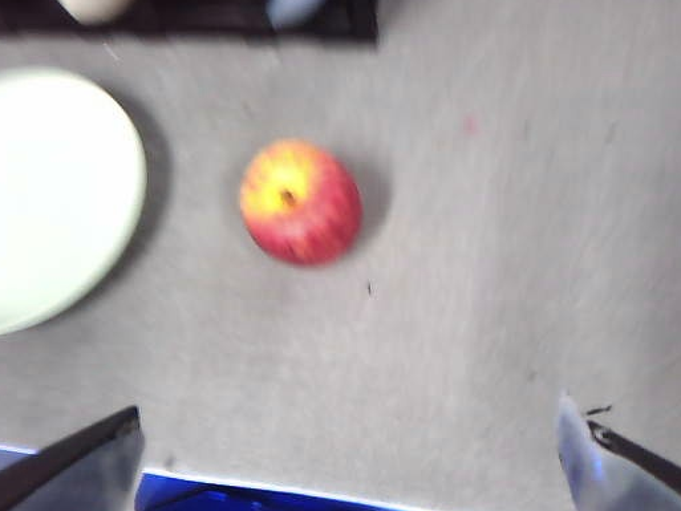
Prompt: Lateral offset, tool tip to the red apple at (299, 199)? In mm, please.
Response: Estimate: 32 mm left.

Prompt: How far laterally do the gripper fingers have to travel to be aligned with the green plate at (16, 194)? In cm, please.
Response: 24.7 cm left or so.

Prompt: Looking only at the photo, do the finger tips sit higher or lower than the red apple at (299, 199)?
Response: The finger tips are lower in the photo.

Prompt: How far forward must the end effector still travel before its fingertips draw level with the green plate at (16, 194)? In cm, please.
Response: 32.4 cm.

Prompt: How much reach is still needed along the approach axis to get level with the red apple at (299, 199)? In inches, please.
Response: About 8.8 in along the axis.

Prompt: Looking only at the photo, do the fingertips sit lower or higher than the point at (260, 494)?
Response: In the photo, the fingertips appear higher than the point at (260, 494).

